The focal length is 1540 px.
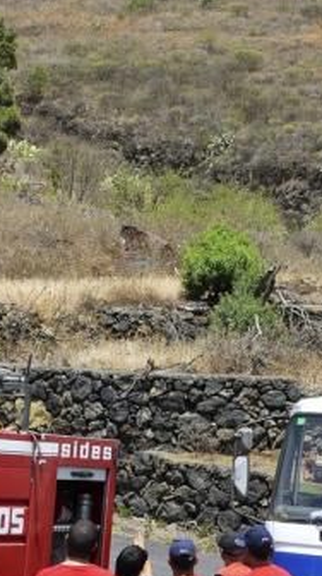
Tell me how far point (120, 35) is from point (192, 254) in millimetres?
33528

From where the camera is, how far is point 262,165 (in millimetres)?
46058

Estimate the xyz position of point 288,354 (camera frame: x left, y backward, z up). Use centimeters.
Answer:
(-202, -2447, -104)

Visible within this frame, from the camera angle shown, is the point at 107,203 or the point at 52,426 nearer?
the point at 52,426

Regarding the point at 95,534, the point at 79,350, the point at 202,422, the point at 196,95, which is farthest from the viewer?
the point at 196,95

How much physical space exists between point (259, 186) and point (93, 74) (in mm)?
11308

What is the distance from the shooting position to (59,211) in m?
34.5

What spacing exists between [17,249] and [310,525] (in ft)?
73.3

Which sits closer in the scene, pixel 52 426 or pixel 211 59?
pixel 52 426

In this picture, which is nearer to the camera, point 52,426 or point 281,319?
point 52,426

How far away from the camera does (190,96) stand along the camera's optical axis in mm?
51638

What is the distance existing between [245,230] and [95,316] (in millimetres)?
8917

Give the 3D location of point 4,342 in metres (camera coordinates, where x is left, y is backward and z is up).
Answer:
(2.75, -27.03, -0.94)

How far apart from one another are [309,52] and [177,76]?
227 inches

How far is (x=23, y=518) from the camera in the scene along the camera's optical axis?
10.3m

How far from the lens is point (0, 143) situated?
143 ft

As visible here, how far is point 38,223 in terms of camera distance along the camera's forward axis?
109 ft

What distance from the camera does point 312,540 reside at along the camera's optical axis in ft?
32.7

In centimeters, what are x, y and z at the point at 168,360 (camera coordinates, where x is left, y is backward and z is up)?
(-12, -2442, -115)

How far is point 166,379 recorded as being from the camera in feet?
72.8

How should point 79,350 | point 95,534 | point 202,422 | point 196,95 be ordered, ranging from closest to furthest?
point 95,534 < point 202,422 < point 79,350 < point 196,95

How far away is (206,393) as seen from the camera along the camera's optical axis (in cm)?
2195

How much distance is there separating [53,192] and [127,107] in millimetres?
12426
